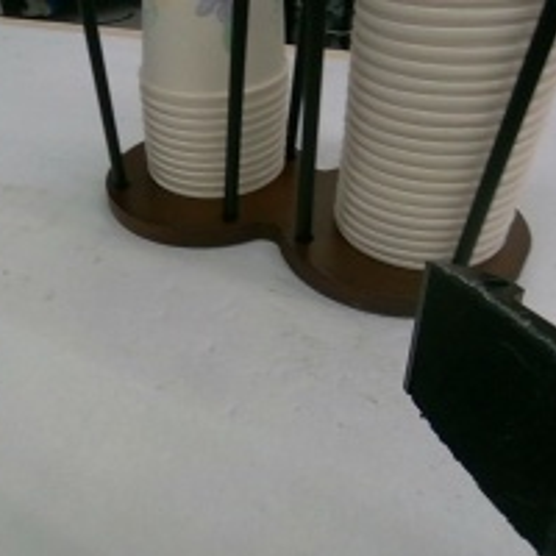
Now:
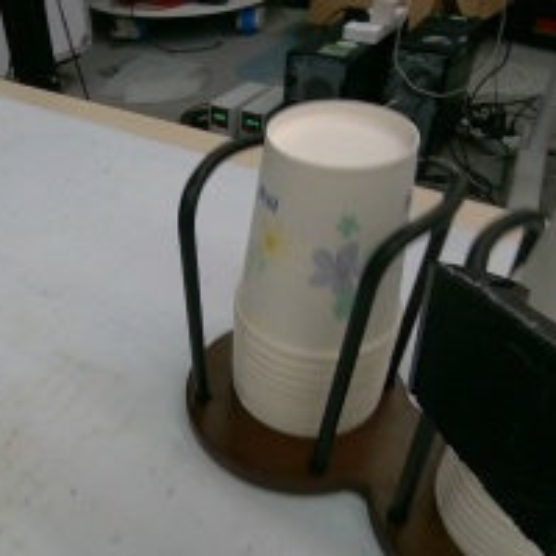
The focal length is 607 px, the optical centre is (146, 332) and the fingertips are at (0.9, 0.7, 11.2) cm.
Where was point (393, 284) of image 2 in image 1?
[269, 12]
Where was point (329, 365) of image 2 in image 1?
[222, 107]
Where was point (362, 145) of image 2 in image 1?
out of view
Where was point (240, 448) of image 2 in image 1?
[159, 213]
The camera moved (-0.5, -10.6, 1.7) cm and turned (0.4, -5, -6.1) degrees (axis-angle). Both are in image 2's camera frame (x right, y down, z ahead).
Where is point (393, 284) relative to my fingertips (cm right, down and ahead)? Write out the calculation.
Same point in image 1: (269, 12)
Lens distortion: small
Corrected for the turn = (269, 12) rotated by (-0.4, 5, 6.1) degrees = (359, 28)
Shift in y = 28 - 284 = -256 px
Pixels from centre = 28 - 332 = -304 px
Depth = (focal length * move down - pixels from centre * move ahead) / shift = (607 * (-10.6) - (-304) * 1.7) / (-256) = (-6434.2 - (-516.8)) / (-256) = -5917.4 / (-256) = 23.1 cm
Right of the camera = (x - centre x) * depth / focal length = (393 - 146) * 23.1 / 607 = 9.4 cm
Down from the camera = (y - centre y) * depth / focal length = (284 - 332) * 23.1 / 607 = -1.8 cm
Offset = (right, down, depth) - fingertips = (9.4, -1.8, 23.1) - (0.9, 0.7, 11.2) = (8.5, -2.5, 11.9) cm
Would closing now pinch that exact spot? no
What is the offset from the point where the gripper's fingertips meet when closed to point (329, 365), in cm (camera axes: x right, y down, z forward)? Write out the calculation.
Same point in image 1: (222, 107)
Lens distortion: small
Corrected for the turn = (222, 107) rotated by (-0.4, 5, 6.1) degrees = (300, 120)
Shift in y = 120 - 365 = -245 px
Pixels from centre = 120 - 332 = -212 px
Depth = (focal length * move down - pixels from centre * move ahead) / shift = (607 * (-10.6) - (-212) * 1.7) / (-245) = (-6434.2 - (-360.4)) / (-245) = -6073.8 / (-245) = 24.8 cm
Right of the camera = (x - centre x) * depth / focal length = (329 - 146) * 24.8 / 607 = 7.5 cm
Down from the camera = (y - centre y) * depth / focal length = (365 - 332) * 24.8 / 607 = 1.3 cm
Offset = (right, down, depth) - fingertips = (7.5, 1.3, 24.8) - (0.9, 0.7, 11.2) = (6.6, 0.6, 13.6) cm
Would closing now pinch that exact spot? no
